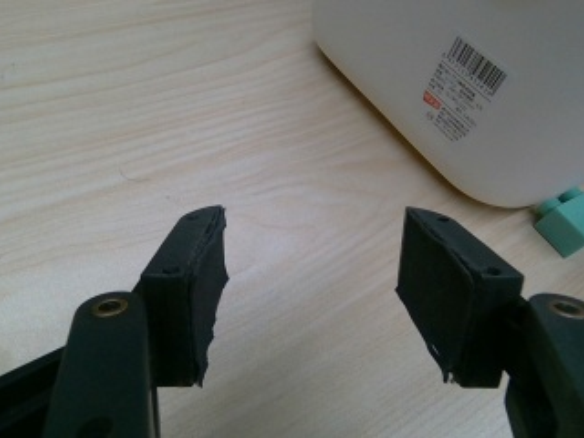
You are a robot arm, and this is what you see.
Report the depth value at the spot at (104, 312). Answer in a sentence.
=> The depth of the spot at (104, 312) is 6.4 centimeters.
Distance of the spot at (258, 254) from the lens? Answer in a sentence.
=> The depth of the spot at (258, 254) is 15.7 centimeters.
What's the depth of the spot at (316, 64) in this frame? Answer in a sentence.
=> The spot at (316, 64) is at a depth of 23.5 centimeters.
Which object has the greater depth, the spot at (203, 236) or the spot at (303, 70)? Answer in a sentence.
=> Given the spot at (203, 236) and the spot at (303, 70), the farther one from the lens is the spot at (303, 70).
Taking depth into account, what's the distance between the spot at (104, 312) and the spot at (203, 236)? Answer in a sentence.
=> As the crow flies, the spot at (104, 312) to the spot at (203, 236) is 2.6 centimeters.
